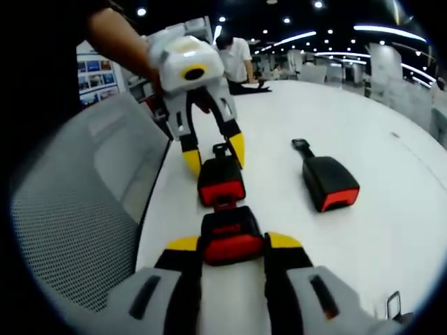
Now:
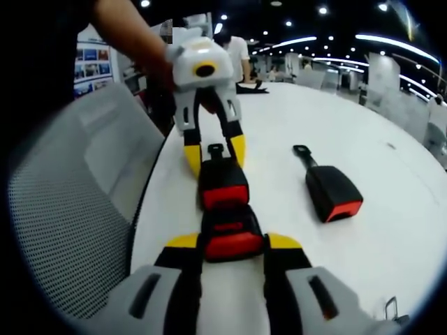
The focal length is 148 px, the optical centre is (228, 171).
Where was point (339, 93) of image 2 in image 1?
[345, 86]
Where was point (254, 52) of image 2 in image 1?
[256, 52]
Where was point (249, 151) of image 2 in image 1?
[249, 149]
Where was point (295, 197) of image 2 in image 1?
[292, 189]
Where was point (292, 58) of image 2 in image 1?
[294, 55]
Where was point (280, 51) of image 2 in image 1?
[282, 49]
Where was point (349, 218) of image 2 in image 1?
[347, 207]
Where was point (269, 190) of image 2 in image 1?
[267, 184]
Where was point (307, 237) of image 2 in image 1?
[304, 229]
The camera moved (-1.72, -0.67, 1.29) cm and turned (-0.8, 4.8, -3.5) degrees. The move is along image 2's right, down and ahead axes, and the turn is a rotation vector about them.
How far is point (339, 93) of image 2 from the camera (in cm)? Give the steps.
Match in image 1: (345, 86)
Lens distortion: too large to triangulate
Estimated depth ≈ 351.1 cm
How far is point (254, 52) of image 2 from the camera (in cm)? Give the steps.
Match in image 1: (256, 52)
Lens distortion: too large to triangulate
Estimated depth ≈ 458.7 cm
